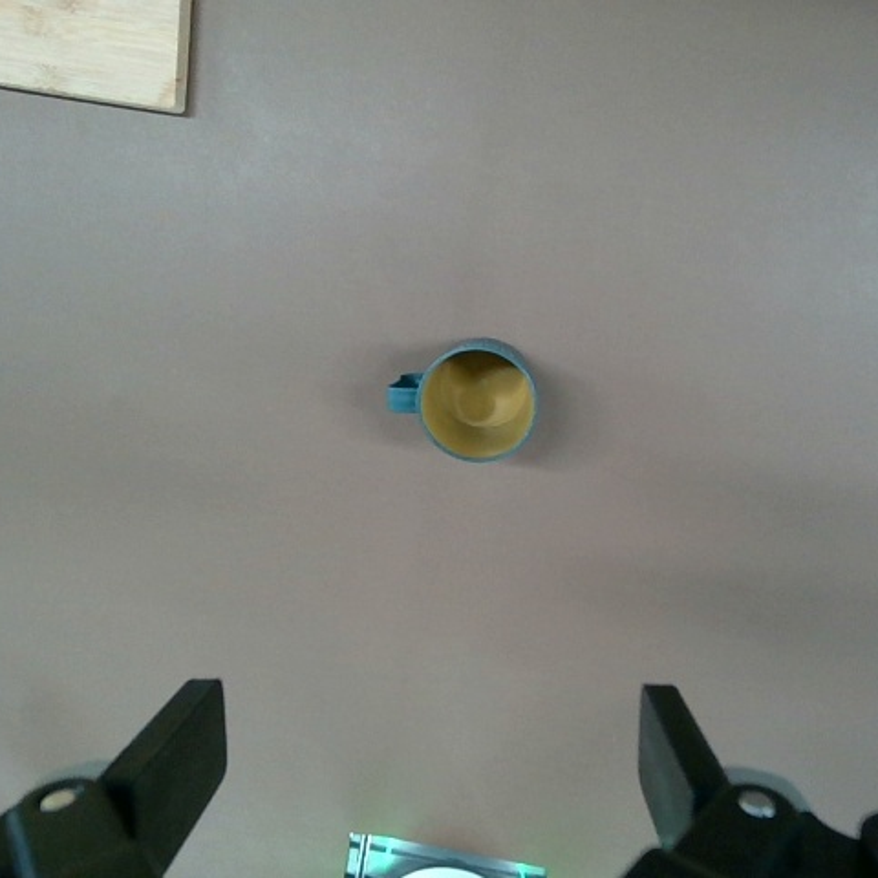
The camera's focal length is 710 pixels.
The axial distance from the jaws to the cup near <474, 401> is 0.423 meters.
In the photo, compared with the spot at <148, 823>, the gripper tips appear higher.
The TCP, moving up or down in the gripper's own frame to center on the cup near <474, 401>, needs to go 0.044 meters up.
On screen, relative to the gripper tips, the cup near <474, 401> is higher.
